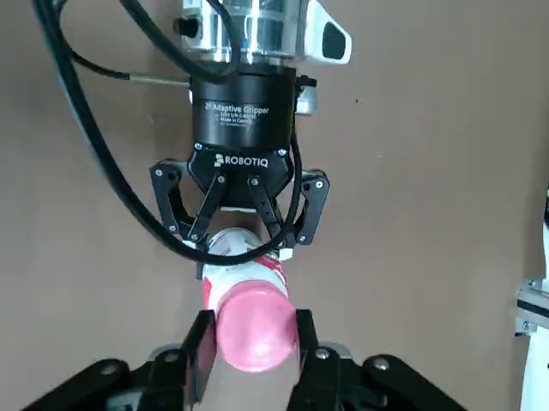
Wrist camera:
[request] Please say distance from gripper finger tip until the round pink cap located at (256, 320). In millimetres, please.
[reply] 4mm
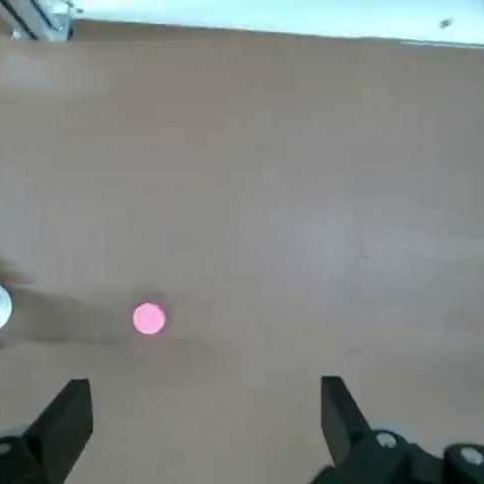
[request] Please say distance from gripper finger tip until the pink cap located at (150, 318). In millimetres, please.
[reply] 363mm
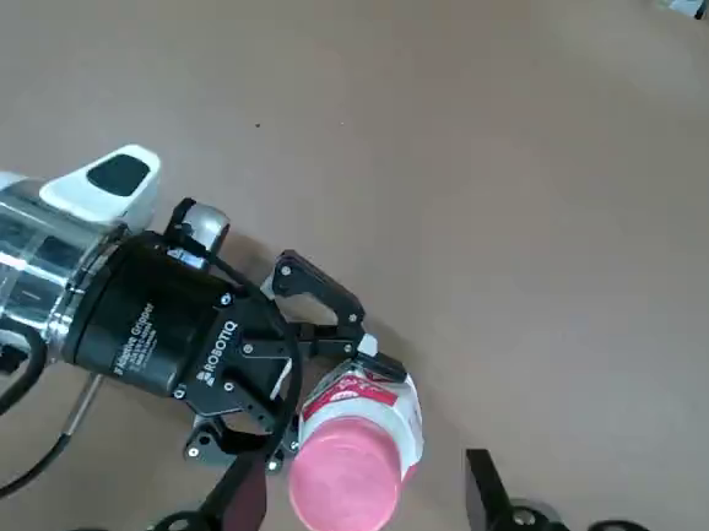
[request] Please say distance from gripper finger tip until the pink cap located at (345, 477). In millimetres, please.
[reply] 15mm
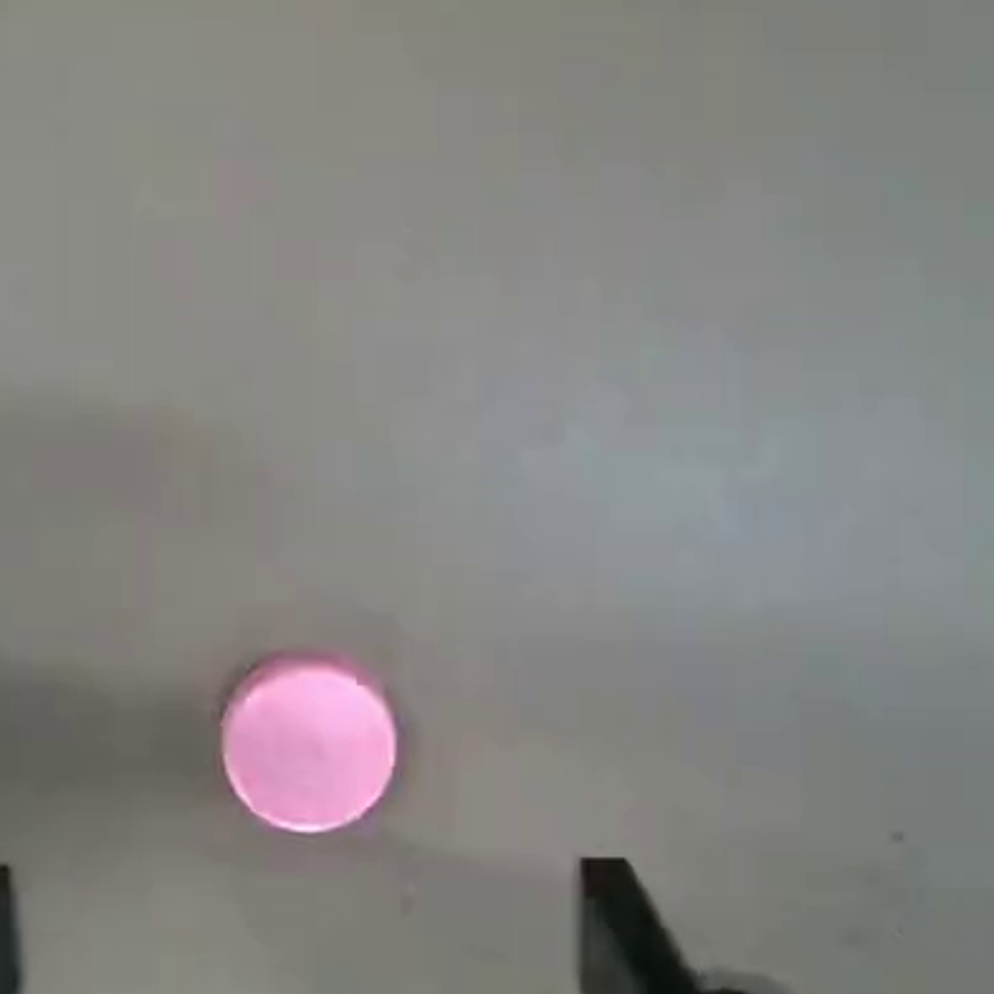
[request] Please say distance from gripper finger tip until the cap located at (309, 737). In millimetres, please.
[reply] 74mm
